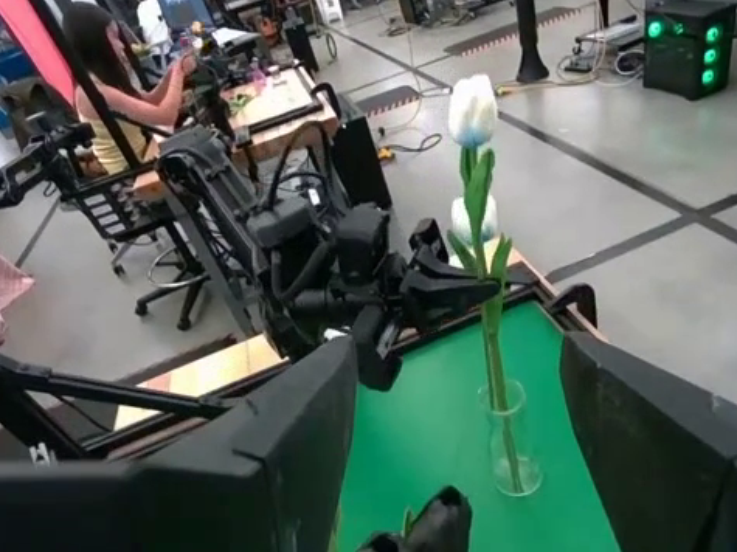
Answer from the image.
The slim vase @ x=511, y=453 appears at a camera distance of 523 mm.
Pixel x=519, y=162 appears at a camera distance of 3010 mm.
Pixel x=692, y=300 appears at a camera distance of 1756 mm.
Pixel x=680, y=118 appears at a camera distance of 2849 mm.
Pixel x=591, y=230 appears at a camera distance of 2266 mm.
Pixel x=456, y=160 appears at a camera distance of 3254 mm.
